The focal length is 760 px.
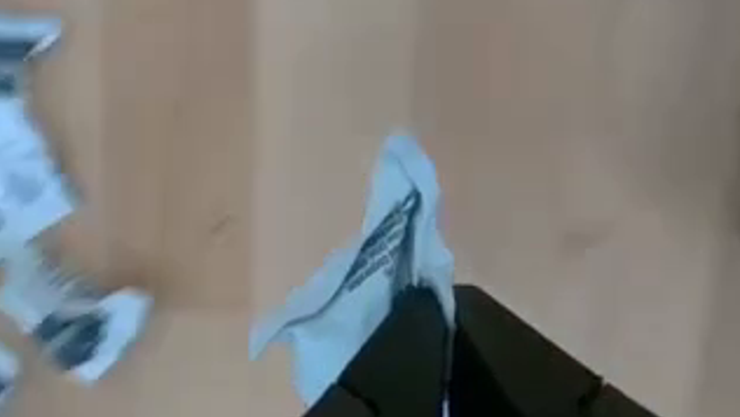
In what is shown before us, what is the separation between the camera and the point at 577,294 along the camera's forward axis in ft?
0.749

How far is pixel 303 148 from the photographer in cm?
22.1

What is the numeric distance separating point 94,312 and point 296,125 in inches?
3.48

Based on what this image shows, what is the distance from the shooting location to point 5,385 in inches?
9.78

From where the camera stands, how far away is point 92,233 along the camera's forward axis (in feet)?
0.764

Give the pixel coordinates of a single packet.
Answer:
[366,268]

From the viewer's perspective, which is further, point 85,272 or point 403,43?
point 85,272

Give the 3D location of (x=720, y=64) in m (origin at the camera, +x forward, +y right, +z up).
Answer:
(0.208, 0.097, 0.040)

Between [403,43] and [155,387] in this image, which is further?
[155,387]

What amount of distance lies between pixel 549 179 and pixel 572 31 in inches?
1.66

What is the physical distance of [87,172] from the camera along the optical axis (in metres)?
0.228

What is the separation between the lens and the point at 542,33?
0.209 meters

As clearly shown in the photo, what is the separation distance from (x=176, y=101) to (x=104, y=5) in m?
0.034

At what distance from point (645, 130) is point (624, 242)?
3.4 cm

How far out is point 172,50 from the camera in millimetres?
216

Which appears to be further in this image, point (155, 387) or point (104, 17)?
point (155, 387)

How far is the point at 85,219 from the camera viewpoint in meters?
0.232

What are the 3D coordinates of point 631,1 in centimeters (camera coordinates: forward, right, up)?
(20.5, 7.1, 5.7)
